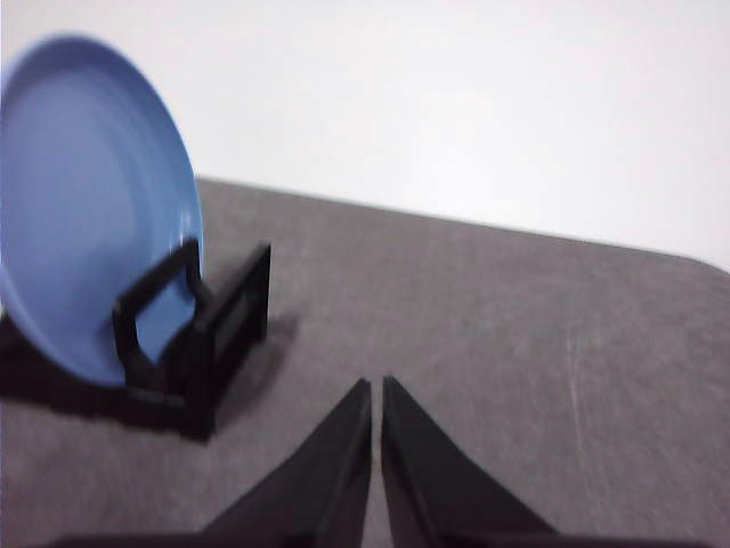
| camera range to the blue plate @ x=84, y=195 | 0.32 m. |
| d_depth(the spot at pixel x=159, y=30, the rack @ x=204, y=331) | 0.38 m. |
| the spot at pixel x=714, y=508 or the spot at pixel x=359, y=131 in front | The spot at pixel x=714, y=508. |
